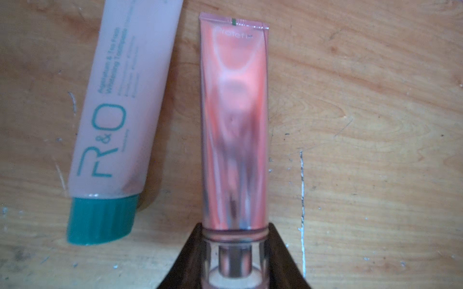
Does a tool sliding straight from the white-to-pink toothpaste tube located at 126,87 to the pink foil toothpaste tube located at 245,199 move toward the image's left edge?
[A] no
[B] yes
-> A
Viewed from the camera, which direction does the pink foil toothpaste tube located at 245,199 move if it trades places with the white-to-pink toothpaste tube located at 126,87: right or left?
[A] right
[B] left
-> B
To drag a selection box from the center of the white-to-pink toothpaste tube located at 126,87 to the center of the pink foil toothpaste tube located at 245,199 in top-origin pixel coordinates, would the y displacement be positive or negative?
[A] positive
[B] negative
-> A
